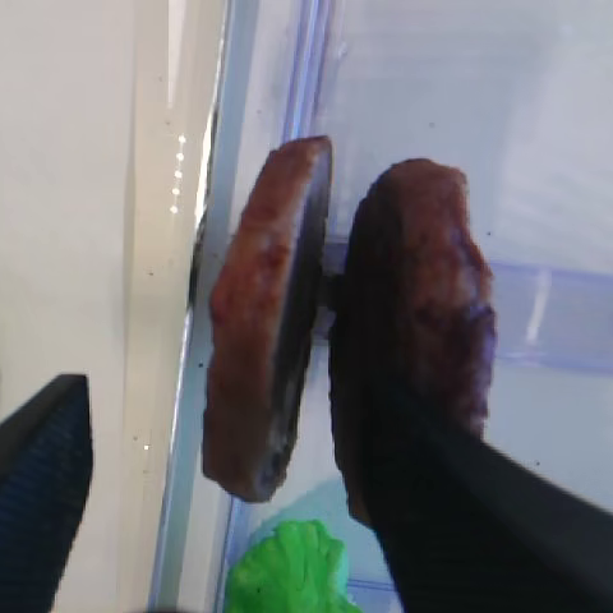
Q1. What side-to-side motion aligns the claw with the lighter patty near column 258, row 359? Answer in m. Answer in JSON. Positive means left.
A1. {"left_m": -0.006}

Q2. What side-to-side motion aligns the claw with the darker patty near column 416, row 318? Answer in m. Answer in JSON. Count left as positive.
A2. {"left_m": -0.036}

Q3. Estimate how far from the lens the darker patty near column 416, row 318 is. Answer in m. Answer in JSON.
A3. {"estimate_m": 0.117}

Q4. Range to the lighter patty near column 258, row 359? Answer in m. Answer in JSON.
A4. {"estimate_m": 0.114}

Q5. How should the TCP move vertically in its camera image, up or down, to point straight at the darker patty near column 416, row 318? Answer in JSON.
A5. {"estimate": "up"}

